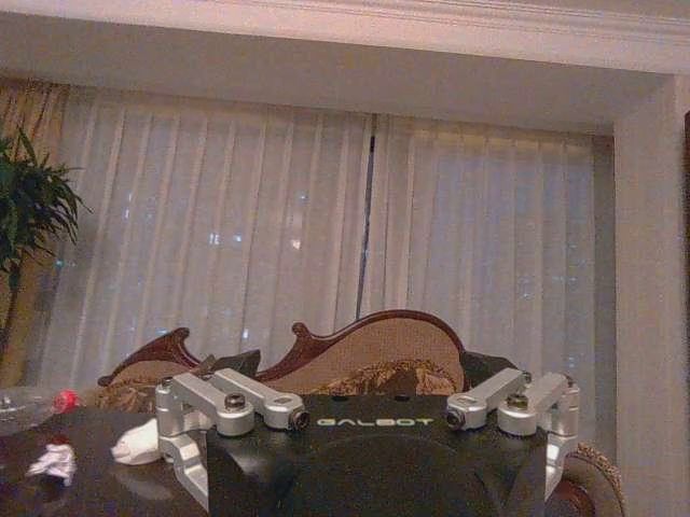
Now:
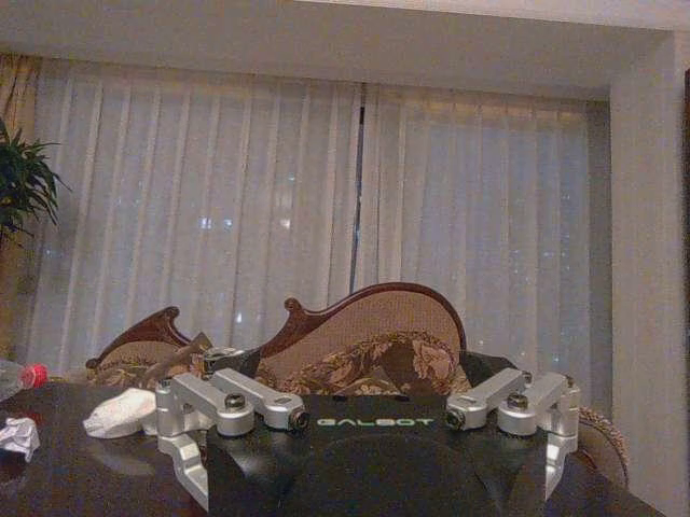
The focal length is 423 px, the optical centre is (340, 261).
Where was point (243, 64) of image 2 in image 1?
[259, 94]
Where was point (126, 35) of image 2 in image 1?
[150, 66]
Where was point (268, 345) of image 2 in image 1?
[275, 368]
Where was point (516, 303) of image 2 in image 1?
[522, 331]
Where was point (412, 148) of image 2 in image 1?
[420, 176]
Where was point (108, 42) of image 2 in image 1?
[132, 73]
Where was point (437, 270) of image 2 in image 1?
[443, 297]
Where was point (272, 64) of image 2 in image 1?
[287, 95]
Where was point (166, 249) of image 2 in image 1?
[179, 269]
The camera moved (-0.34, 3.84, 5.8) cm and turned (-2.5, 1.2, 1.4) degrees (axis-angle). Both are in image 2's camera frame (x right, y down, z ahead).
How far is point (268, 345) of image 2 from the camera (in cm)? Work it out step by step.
In image 1: (275, 368)
Lens distortion: small
Without the rotation = (275, 368) rotated by (2.5, -1.2, -1.4) degrees = (269, 351)
Parallax in y = 351 - 345 = 6 px, too small to triangulate
Depth by eye: about 198.2 cm
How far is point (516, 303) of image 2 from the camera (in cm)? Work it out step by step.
In image 1: (522, 331)
Lens distortion: small
Without the rotation = (522, 331) rotated by (2.5, -1.2, -1.4) degrees = (512, 307)
Parallax in x = 512 - 516 = -4 px, too small to triangulate
Depth by eye: about 266.4 cm
